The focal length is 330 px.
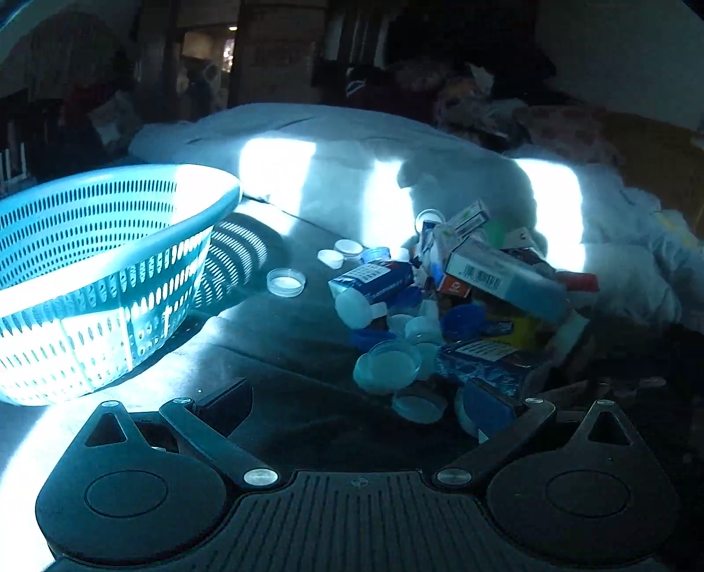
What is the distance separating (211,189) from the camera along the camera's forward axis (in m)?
0.282

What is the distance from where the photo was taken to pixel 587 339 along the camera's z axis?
0.241 meters

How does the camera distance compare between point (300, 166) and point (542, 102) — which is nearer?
point (300, 166)

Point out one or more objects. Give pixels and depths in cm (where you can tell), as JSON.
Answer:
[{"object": "light blue slotted basket", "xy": [101, 273], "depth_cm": 12.6}, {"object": "loose clear lid", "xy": [286, 282]}]

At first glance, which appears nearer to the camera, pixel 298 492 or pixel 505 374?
pixel 298 492

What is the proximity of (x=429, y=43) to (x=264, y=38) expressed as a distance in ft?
2.872

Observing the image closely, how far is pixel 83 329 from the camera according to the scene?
0.136 metres

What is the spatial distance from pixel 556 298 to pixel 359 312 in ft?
0.598

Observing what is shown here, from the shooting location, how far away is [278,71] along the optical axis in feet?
4.465

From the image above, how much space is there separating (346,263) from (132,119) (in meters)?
1.997

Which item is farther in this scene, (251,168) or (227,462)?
(251,168)

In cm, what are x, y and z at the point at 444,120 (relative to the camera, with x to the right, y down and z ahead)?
(45.2, -94.8, 152.7)

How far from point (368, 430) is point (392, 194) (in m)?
0.368

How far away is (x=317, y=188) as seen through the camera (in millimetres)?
509

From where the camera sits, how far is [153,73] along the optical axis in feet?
5.307

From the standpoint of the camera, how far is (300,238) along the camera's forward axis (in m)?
0.455

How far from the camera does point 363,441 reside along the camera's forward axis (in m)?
0.207

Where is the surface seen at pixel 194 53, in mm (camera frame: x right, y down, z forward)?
(-1462, -2174, 2018)
